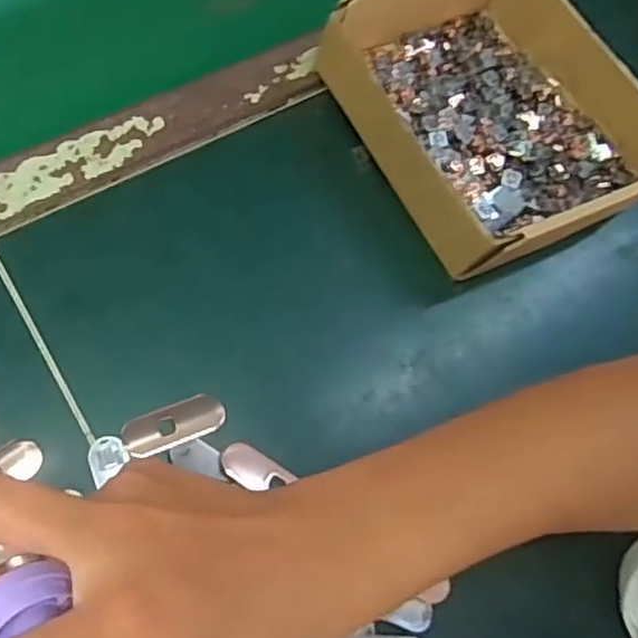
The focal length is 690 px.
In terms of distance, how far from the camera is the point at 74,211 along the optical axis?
354 millimetres

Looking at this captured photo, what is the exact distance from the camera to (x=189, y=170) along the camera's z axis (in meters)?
0.383

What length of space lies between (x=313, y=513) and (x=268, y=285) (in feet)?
0.513

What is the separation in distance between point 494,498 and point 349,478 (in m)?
0.056

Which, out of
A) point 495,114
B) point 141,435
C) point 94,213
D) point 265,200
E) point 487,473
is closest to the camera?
point 487,473

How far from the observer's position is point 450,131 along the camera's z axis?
1.387ft

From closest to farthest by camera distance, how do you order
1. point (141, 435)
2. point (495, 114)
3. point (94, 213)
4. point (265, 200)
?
1. point (141, 435)
2. point (94, 213)
3. point (265, 200)
4. point (495, 114)

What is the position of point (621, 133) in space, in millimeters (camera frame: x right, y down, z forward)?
(171, -111, 442)

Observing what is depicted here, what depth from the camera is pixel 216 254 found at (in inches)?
14.74

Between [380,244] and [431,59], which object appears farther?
[431,59]

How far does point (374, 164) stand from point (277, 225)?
71 millimetres

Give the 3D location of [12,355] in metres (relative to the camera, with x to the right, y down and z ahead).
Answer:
(-0.149, 0.018, 0.319)

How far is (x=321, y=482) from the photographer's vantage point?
26.6 centimetres

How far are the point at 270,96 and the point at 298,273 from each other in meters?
0.114

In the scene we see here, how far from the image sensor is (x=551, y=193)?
0.425 m

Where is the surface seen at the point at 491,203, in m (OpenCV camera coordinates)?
(0.091, -0.066, 0.408)

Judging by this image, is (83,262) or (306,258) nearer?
(83,262)

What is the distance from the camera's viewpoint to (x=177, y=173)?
380mm

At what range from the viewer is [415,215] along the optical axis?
40.5 cm

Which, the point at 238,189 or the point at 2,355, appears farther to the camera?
the point at 238,189

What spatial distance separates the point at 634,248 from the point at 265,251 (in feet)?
0.731

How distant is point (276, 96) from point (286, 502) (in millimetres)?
259

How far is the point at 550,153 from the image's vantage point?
43.0 cm
